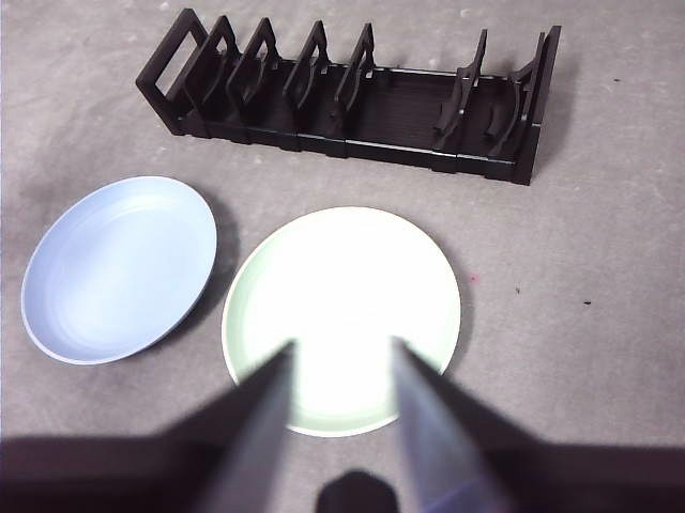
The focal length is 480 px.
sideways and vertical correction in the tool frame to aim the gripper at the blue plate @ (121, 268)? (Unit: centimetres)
The sideways and vertical offset from the gripper's axis to the blue plate @ (121, 268) is 22.9cm to the left and 11.7cm down.

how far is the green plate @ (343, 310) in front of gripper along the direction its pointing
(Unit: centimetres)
That'd be 26.3cm.

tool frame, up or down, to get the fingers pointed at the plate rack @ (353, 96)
In the gripper's own frame, pointing straight at the plate rack @ (353, 96) requires the gripper to move up.

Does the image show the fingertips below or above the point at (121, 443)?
The fingertips appear above the point at (121, 443) in the image.

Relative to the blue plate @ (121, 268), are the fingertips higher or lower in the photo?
In the photo, the fingertips appear lower than the blue plate @ (121, 268).

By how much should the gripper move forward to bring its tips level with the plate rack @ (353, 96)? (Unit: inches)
About 16.3in along the axis.

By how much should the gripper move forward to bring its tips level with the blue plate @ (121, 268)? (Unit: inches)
13.1in along the approach axis.

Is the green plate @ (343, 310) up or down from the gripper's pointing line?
For pointing at the green plate @ (343, 310), the required vertical shift in the tool frame is down.

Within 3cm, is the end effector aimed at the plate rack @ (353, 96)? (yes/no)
no

